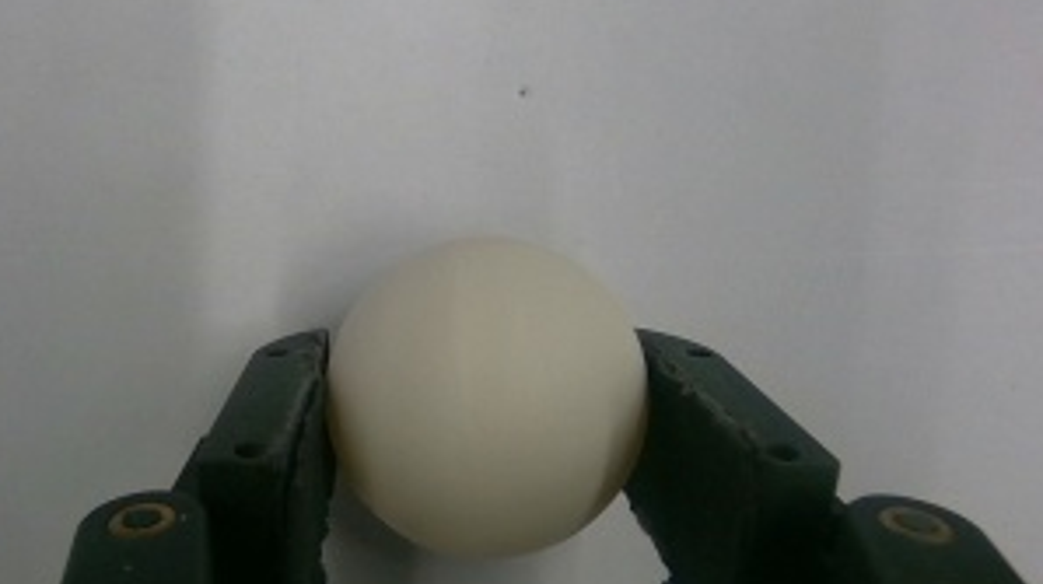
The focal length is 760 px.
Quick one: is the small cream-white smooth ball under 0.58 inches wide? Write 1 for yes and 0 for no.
0
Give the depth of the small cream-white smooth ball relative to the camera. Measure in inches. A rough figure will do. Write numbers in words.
three inches
